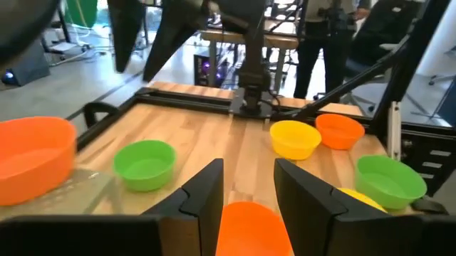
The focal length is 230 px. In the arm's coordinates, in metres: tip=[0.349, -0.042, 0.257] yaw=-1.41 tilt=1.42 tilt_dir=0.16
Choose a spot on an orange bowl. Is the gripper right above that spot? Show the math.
Orange bowl: at (37, 138)
Where the gripper would land: below the picture
Gap right in the picture ≈ -0.248 m
Gap up in the picture ≈ 0.156 m
Picture right, in the arm's axes = (cos(yaw), sin(yaw)) = (cos(-1.41), sin(-1.41)) = (0.160, -0.987)
Picture up, in the arm's axes = (-sin(yaw), cos(yaw)) = (0.987, 0.160)
Move = gap right × picture right + gap up × picture up = -0.248 × (0.160, -0.987) + 0.156 × (0.987, 0.160) = (0.114, 0.270) m
Goal = tip + move = (0.349, -0.042) + (0.114, 0.270) = (0.463, 0.228) m
Length of the move = √(0.114² + 0.270²) = 0.293 m
Lined up (within 0.02 m)? 0.293 ≥ 0.02, so no
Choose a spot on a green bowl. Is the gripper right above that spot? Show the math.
Green bowl: at (144, 160)
Where the gripper would land: below the picture
Gap right in the picture ≈ -0.194 m
Gap up in the picture ≈ 0.326 m
Picture right, in the arm's axes = (cos(yaw), sin(yaw)) = (cos(-1.41), sin(-1.41)) = (0.160, -0.987)
Picture up, in the arm's axes = (-sin(yaw), cos(yaw)) = (0.987, 0.160)
Move = gap right × picture right + gap up × picture up = -0.194 × (0.160, -0.987) + 0.326 × (0.987, 0.160) = (0.291, 0.244) m
Goal = tip + move = (0.349, -0.042) + (0.291, 0.244) = (0.640, 0.202) m
Length of the move = √(0.291² + 0.244²) = 0.380 m
Lined up (within 0.02 m)? 0.380 ≥ 0.02, so no
